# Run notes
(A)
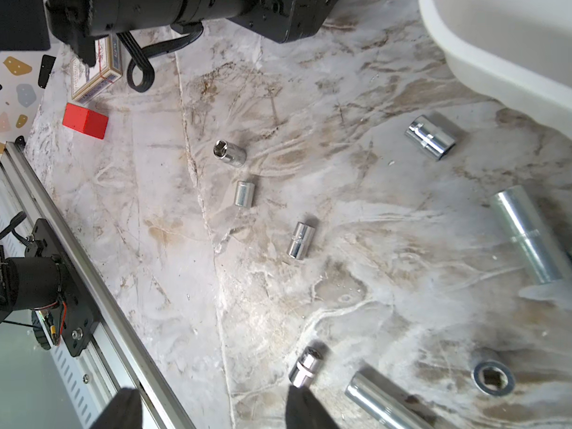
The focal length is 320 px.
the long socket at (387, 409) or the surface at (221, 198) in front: long socket at (387, 409)
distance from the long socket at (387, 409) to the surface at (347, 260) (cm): 8.7
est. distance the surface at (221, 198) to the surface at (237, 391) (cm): 15.7
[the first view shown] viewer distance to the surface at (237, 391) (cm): 26.2
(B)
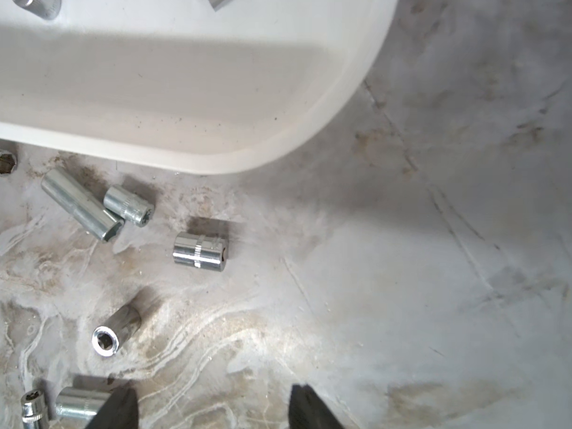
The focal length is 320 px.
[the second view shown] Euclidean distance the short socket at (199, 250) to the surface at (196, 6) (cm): 11.0
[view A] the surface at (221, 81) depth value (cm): 30.0
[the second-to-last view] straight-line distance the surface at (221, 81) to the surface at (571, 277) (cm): 27.3
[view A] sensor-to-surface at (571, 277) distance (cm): 19.6
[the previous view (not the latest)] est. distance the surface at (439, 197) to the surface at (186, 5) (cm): 18.1
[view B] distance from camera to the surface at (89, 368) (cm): 18.5
